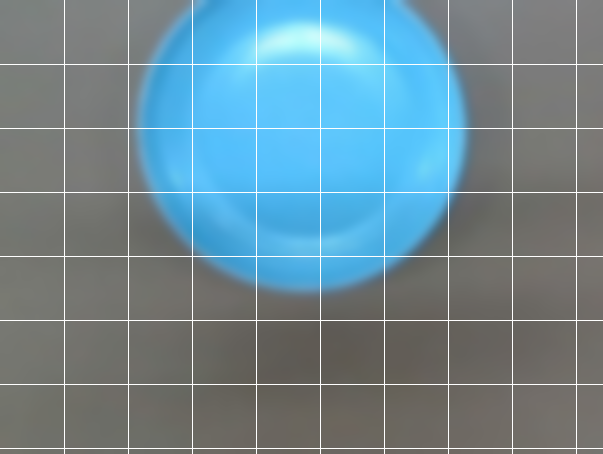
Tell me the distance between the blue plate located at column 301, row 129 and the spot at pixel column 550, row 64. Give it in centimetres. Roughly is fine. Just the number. 16
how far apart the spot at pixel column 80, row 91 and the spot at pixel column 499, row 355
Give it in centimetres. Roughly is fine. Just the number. 32
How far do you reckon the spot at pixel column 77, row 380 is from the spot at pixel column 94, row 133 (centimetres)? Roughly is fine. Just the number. 17
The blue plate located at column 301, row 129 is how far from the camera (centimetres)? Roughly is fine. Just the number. 57
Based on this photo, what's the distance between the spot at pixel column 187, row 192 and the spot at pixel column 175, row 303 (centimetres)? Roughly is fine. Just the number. 8
